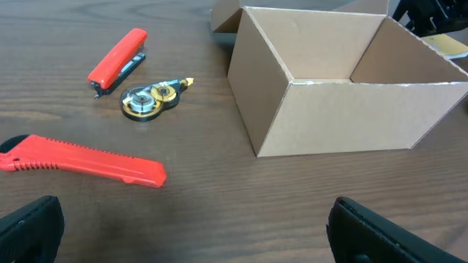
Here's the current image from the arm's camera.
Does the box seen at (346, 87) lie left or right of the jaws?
Right

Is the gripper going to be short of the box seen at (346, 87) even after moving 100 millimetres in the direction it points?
Yes

